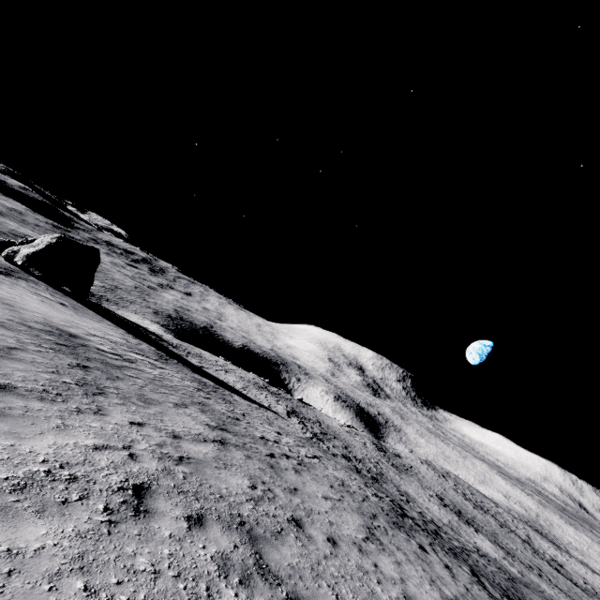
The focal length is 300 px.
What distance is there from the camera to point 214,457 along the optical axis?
848 centimetres

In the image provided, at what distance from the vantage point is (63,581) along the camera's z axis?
9.00 feet

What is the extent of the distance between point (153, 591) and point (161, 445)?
4.58 meters

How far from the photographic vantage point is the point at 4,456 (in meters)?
4.08

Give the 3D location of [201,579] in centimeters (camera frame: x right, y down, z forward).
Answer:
(-122, 346, 371)

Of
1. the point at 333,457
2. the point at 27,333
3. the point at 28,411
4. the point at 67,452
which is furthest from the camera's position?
the point at 333,457

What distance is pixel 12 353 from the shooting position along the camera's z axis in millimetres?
8664

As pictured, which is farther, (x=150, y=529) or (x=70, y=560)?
(x=150, y=529)

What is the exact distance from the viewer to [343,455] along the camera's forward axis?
1328 inches

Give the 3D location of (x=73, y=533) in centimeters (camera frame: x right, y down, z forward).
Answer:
(-250, 259, 332)

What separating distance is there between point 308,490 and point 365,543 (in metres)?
2.64

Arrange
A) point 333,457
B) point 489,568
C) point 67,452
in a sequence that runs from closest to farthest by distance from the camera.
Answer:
point 67,452 → point 489,568 → point 333,457

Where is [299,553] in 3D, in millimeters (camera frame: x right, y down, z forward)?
(-9, 4890, 5785)

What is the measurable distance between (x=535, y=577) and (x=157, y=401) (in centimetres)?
3892

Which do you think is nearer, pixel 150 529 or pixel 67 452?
pixel 150 529

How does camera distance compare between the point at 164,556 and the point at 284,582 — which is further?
the point at 284,582

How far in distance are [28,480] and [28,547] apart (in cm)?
128

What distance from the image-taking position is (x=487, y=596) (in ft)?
34.7

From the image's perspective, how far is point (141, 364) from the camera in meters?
17.5

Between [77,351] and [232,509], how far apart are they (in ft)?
35.6

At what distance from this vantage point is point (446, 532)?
24.0 metres

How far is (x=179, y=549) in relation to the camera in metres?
4.02

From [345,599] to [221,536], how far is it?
237cm
